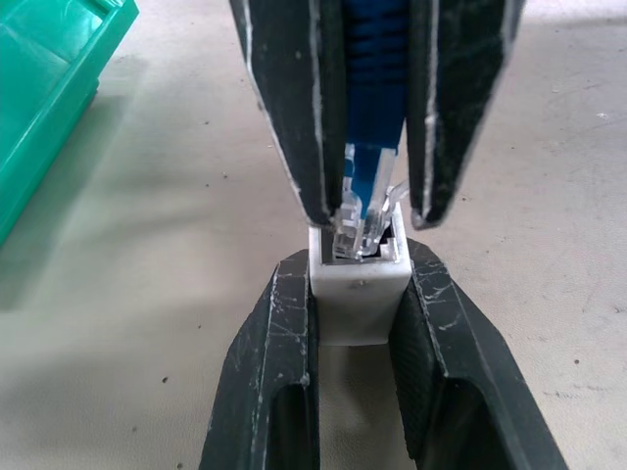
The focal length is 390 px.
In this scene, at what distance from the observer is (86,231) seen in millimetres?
119

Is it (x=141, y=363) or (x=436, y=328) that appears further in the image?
(x=141, y=363)

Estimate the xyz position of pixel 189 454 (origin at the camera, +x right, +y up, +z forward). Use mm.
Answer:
(-26, -46, 80)

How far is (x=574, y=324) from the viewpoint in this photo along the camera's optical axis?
8.9 cm

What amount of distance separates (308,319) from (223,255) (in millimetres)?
49

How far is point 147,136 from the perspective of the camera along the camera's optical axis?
0.145 m

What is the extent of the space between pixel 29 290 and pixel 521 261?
13.5 centimetres

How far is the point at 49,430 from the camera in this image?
8.6cm

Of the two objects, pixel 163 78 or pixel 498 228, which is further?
pixel 163 78

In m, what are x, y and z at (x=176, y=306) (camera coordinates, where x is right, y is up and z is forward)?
(-0.035, -0.018, 0.100)

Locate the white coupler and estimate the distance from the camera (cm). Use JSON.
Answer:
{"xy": [357, 290], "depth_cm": 7.1}

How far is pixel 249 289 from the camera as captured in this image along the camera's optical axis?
0.101 meters

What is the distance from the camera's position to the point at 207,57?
17.4 cm

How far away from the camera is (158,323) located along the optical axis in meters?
0.098

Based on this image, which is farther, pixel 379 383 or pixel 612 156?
pixel 612 156

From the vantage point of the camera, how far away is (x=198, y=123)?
146 mm
